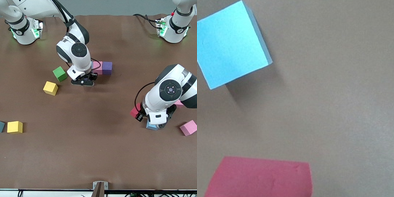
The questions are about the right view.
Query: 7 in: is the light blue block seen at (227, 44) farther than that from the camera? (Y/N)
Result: Y
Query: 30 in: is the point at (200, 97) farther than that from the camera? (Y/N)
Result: N
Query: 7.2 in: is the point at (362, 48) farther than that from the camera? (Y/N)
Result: Y
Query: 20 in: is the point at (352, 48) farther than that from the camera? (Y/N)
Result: N
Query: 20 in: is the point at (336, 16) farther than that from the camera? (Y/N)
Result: N
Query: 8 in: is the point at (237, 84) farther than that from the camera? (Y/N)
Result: Y
